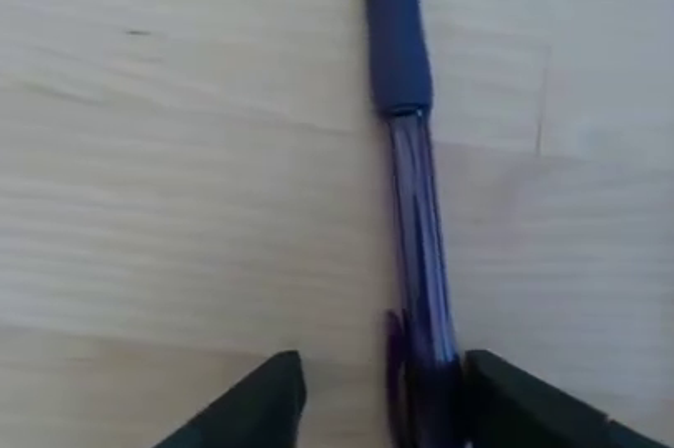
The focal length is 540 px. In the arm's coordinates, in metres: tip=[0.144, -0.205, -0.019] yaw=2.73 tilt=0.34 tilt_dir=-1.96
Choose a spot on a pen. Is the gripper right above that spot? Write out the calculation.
Pen: at (417, 322)
Spot straight below the gripper: (390, 378)
Offset right in the image ~ 0.004 m
Offset up in the image ~ 0.013 m
Image right, in the arm's axes = (cos(yaw), sin(yaw)) = (cos(2.73), sin(2.73)) = (-0.916, 0.400)
Image up, in the arm's axes = (-sin(yaw), cos(yaw)) = (-0.400, -0.916)
Move = offset right * image right + offset up * image up = 0.004 * (-0.916, 0.400) + 0.013 * (-0.400, -0.916) = (-0.009, -0.010) m
Goal = tip + move = (0.144, -0.205) + (-0.009, -0.010) = (0.135, -0.215) m
Distance to move = sqrt((-0.009)**2 + (-0.010)**2) = 0.013 m
Lined up (within 0.02 m)? 0.013 < 0.02, so yes
